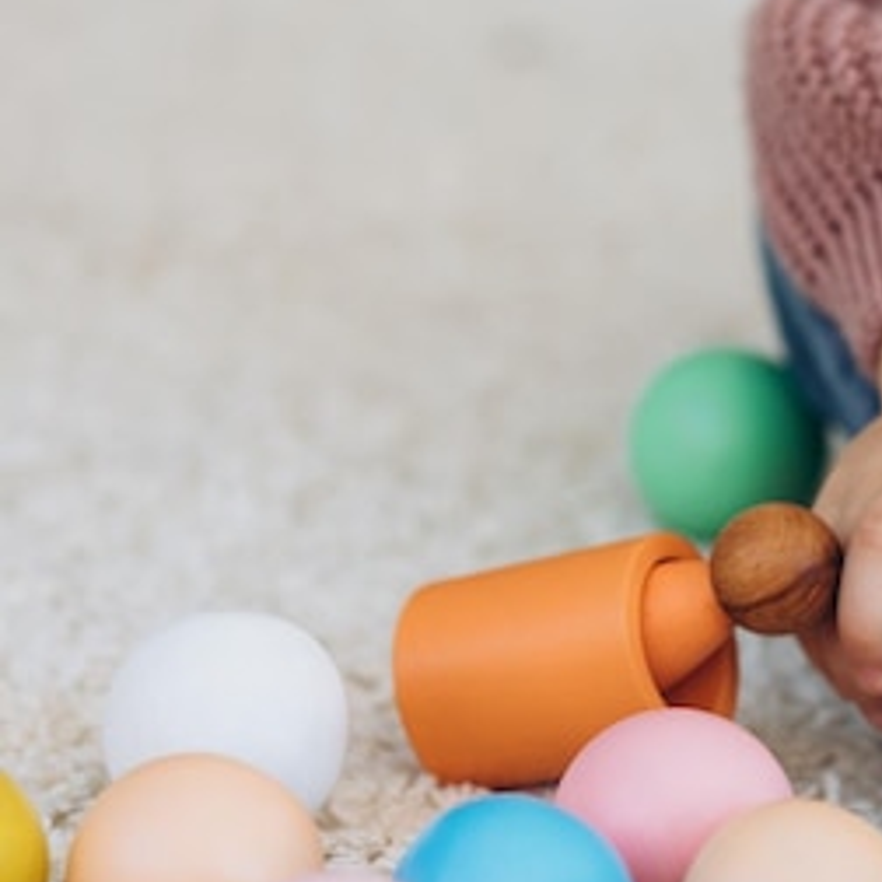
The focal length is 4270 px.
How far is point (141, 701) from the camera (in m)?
0.822
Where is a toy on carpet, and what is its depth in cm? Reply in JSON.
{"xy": [558, 656], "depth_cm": 84.8}
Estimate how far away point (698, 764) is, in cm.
79.1
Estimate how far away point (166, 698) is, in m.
0.819
